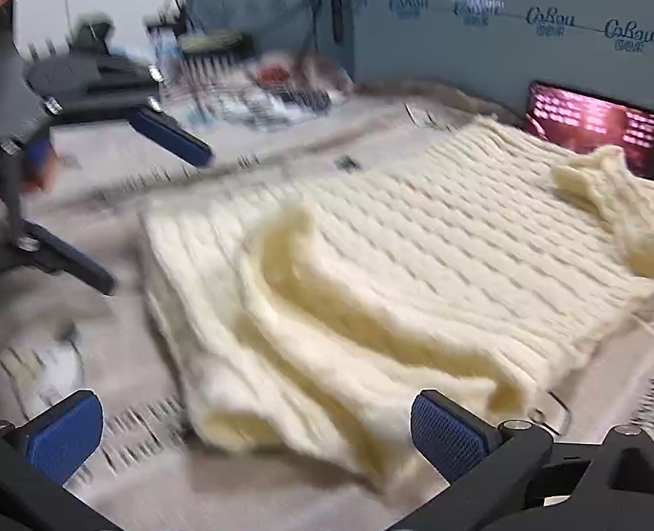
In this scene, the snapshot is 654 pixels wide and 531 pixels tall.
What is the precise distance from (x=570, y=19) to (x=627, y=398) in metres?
0.412

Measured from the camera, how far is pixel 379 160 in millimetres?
425

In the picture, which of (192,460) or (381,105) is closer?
(192,460)

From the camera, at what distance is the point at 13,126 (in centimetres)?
21.8

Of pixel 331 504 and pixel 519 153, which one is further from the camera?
pixel 519 153

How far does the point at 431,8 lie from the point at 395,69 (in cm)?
9.3

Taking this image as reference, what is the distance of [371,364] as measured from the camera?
0.623 feet

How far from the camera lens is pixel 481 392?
172 millimetres

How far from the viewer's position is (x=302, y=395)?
0.179 metres

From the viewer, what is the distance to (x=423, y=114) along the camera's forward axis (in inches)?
20.44

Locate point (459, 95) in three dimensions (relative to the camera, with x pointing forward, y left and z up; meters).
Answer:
(0.538, -0.153, 0.190)

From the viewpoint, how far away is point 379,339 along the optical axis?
0.197 meters

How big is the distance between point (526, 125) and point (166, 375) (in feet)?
1.474

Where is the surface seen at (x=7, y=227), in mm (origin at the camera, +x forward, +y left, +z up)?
(206, 150, 19)

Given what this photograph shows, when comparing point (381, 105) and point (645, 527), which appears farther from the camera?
point (381, 105)

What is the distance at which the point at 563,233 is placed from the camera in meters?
0.277

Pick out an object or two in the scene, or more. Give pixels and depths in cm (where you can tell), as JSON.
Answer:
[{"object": "cream knitted sweater", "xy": [393, 271]}, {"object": "lit screen", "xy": [601, 125], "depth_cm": 44.7}]

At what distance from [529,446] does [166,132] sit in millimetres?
256
